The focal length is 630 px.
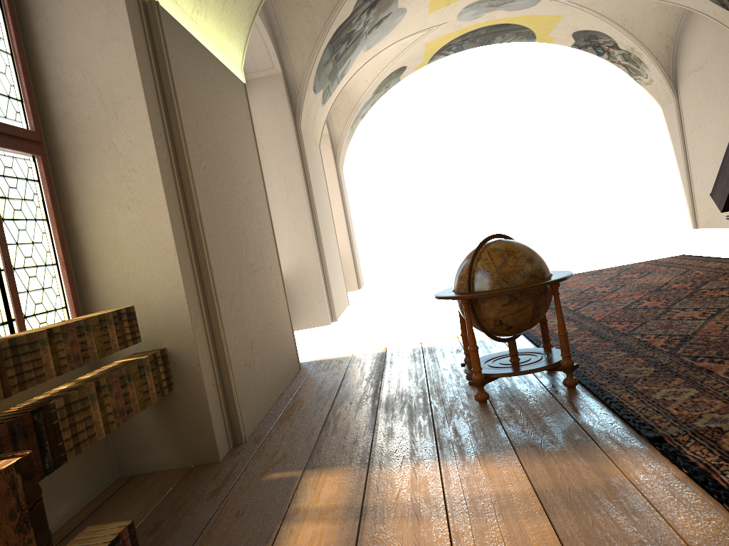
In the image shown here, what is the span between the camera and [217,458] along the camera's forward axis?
17.4ft

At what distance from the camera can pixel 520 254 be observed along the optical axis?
18.3 ft

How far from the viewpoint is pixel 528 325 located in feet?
18.6

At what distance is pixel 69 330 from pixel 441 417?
3020 mm

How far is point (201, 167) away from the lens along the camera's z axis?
594 centimetres

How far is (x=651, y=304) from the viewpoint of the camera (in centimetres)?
863

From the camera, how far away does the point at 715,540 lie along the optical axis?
9.27 ft

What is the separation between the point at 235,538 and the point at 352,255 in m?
17.6

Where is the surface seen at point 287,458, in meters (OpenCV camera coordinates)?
(-0.61, 1.39, 5.06)

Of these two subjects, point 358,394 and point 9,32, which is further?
point 358,394

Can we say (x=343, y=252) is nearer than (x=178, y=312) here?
No

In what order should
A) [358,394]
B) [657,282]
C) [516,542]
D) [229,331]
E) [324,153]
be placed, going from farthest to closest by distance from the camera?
[324,153]
[657,282]
[358,394]
[229,331]
[516,542]

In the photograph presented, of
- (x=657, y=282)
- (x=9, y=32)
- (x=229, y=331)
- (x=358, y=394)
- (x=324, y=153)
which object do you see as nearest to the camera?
(x=9, y=32)

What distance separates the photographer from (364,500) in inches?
156

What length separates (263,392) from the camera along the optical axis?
6692 mm

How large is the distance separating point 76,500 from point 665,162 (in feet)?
72.3

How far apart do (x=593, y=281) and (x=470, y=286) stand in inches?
293

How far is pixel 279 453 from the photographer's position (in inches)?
205

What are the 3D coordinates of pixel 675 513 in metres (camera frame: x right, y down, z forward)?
(1.54, 1.13, 3.12)

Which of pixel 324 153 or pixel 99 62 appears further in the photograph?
pixel 324 153

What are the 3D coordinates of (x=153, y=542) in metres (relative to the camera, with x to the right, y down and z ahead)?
(-1.31, 1.60, 3.91)

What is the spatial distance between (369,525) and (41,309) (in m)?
2.92

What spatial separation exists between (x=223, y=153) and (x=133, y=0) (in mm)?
1888
